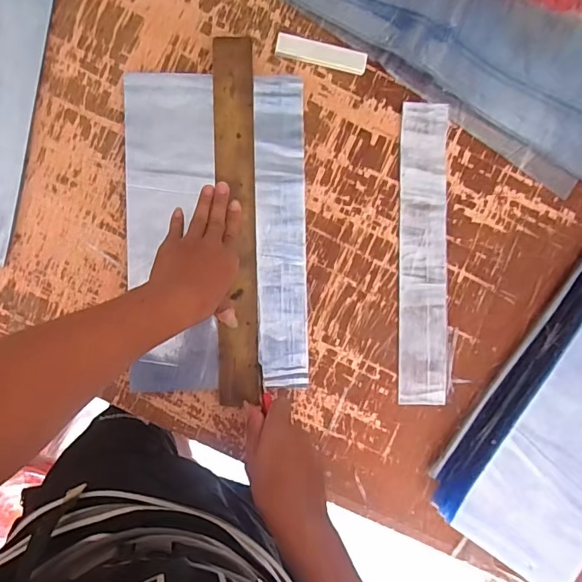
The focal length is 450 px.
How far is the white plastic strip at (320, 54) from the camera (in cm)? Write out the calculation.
Edges: (275, 42), (366, 65)
Real span ≈ 11.5 cm
Span in the image = √((366 − 275)² + (65 − 42)²) = 94 px
Distance from the camera = focal length × real span / span in the image = 450 × 11.5 / 94 = 55.1 cm
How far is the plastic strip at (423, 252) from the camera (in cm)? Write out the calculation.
Edges: (423, 102), (423, 405)
Real span ≈ 38.0 cm
Span in the image = 405 − 102 = 303 px
Distance from the camera = focal length × real span / span in the image = 450 × 38.0 / 303 = 56.4 cm
